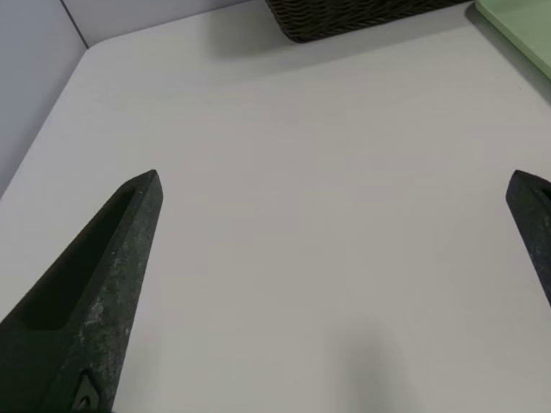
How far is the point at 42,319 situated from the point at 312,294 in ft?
0.580

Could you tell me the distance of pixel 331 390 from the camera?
205 millimetres

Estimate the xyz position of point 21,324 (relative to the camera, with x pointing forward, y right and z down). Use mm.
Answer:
(76, -40, 19)

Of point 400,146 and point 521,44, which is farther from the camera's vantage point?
point 521,44

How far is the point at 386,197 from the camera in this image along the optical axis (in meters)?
0.276

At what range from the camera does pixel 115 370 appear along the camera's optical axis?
88mm

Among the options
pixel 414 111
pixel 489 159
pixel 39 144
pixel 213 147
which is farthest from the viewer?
pixel 39 144

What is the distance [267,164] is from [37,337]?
0.260m

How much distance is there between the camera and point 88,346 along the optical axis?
77mm

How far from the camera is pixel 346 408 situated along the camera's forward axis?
0.648 feet

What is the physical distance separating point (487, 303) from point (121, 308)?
178 millimetres

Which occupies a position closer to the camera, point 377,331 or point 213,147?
point 377,331

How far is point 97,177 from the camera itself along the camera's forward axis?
370mm

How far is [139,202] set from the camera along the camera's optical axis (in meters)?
0.106

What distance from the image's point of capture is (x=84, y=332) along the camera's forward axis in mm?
76

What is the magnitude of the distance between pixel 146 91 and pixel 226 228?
22.4 centimetres

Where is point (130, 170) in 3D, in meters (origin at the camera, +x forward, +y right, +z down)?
(0.365, -0.112, -0.028)

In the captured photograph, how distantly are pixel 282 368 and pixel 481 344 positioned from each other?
0.090 m

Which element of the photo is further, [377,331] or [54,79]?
[54,79]

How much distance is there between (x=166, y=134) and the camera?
38.9 cm

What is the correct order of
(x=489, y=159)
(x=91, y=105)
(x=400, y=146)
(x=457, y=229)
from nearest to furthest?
(x=457, y=229)
(x=489, y=159)
(x=400, y=146)
(x=91, y=105)

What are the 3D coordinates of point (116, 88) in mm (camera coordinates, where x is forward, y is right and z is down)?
(476, -161, -120)

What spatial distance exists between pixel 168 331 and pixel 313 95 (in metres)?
0.219
